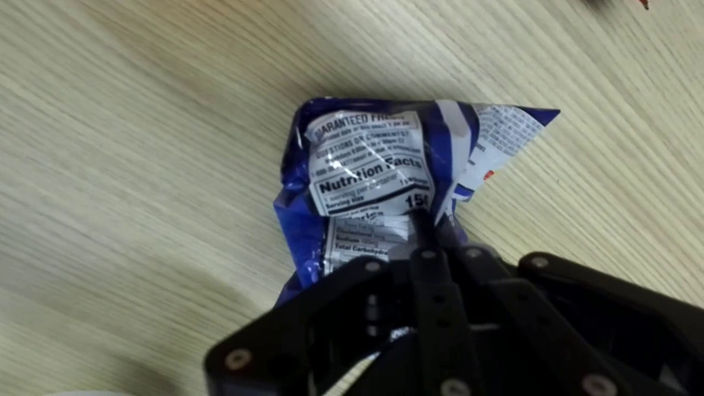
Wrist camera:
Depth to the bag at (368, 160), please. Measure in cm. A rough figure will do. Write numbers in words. fifteen centimetres
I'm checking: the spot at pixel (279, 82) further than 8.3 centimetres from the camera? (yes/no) yes
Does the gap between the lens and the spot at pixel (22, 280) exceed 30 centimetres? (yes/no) no
